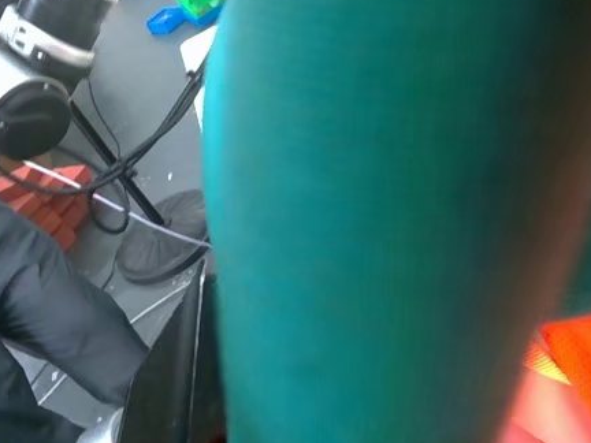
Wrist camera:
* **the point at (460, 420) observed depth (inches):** 2.2
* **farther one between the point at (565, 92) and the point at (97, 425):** point at (97, 425)
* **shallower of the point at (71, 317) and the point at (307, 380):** point at (307, 380)
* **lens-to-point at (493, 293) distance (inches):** 2.2
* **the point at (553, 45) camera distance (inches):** 2.0
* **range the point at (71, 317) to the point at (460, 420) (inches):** 32.1
